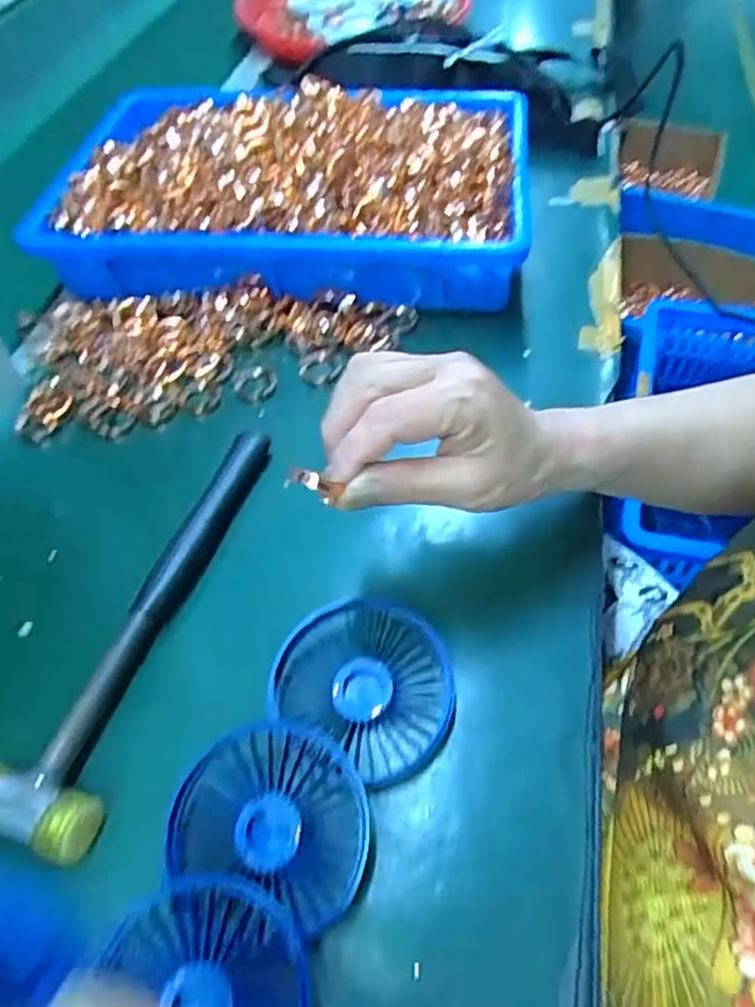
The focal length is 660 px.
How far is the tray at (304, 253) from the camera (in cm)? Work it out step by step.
Endpoints: (19, 221), (531, 228)
Actual size ~ 40.2 cm
Apparent size = sqrt((531 - 19)**2 + (228 - 221)**2) = 512 px
Depth = focal length * actual size / apparent size = 660 * 40.2 / 512 = 51.8 cm
